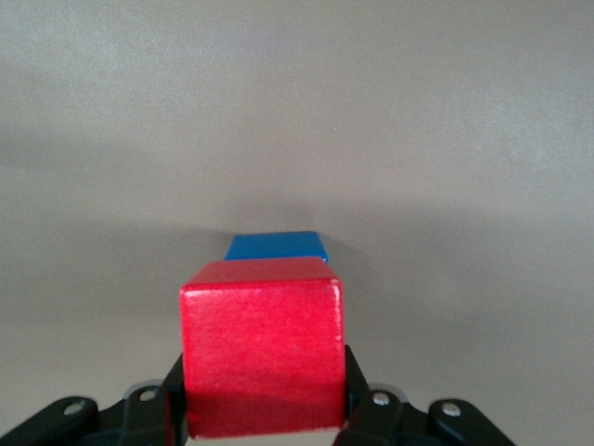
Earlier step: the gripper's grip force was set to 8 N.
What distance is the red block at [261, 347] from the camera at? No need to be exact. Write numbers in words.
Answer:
Twelve centimetres
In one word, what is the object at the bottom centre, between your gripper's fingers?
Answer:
Block
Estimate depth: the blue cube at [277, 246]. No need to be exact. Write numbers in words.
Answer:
Twenty centimetres
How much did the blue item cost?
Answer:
I can't tell its price from a photo.
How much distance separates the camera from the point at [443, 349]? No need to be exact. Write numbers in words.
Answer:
Twenty-four centimetres
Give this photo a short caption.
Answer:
Red and blue blocks at the gripper
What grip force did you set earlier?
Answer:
I set the grip force to 8 N.
